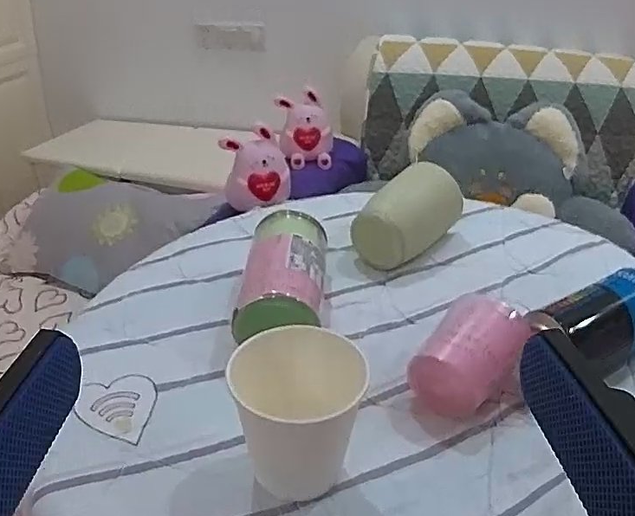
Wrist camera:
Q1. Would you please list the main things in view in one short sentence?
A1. There is a white paper cup, a pale green cup, a pink cup, a pink-and-green container, a black-and-blue container, two pink figurines, a grey plush toy, a pillow and a table with a striped cloth.

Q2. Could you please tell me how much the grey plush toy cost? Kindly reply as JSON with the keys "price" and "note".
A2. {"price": null, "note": "The price can't be told from the photo."}

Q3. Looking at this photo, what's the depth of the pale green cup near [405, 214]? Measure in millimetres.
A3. The pale green cup near [405, 214] sits about 486 millimeters away.

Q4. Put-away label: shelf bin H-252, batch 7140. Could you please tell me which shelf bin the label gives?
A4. Bin H-252.

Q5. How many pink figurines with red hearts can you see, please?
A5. Two figurines.

